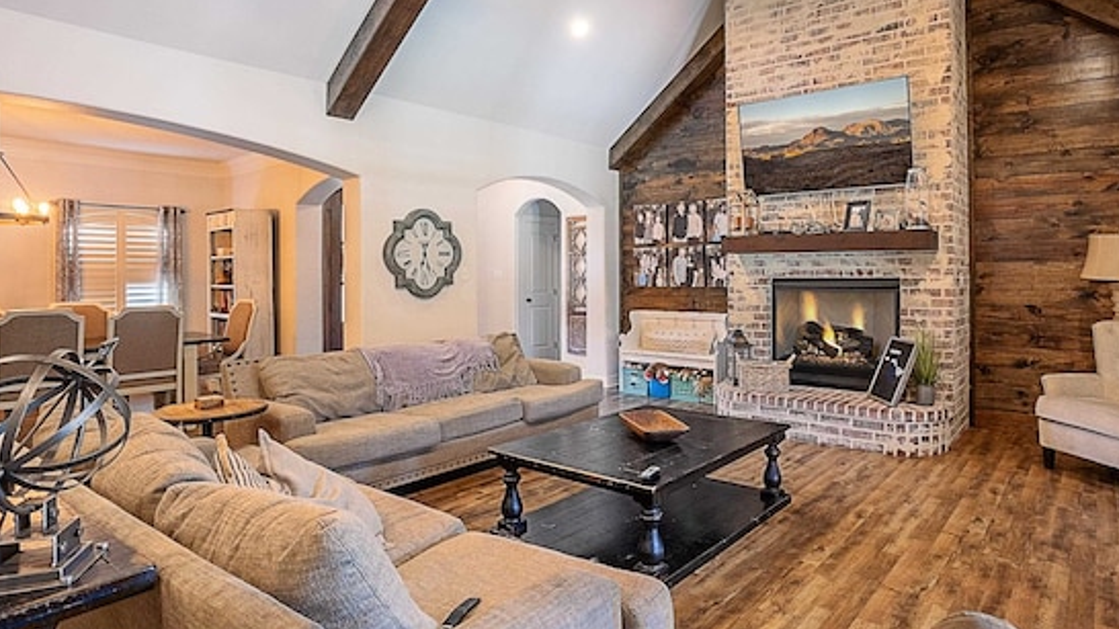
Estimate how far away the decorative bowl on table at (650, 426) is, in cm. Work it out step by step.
Opposite edges: (624, 425), (688, 425)
Physical size: about 32.3 cm
Apparent size = 688 - 624 = 64 px
Focal length: about 690 px
Depth = focal length * physical size / apparent size = 690 * 32.3 / 64 = 348.2 cm
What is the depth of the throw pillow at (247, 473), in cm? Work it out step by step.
Opposite edges: (216, 435), (290, 495)
Physical size: about 28.8 cm
Apparent size = sqrt((290 - 216)^2 + (495 - 435)^2) = 95 px
Depth = focal length * physical size / apparent size = 690 * 28.8 / 95 = 209.2 cm
